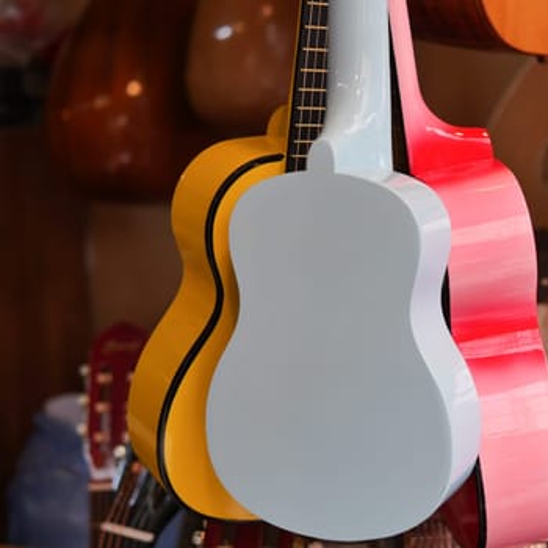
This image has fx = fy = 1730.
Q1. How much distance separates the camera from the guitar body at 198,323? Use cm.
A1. Somewhere near 124.7 cm.

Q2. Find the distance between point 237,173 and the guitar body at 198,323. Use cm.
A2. About 11.2 cm apart.

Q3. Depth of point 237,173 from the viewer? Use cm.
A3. Roughly 123.5 cm.

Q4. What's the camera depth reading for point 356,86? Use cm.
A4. About 117.8 cm.

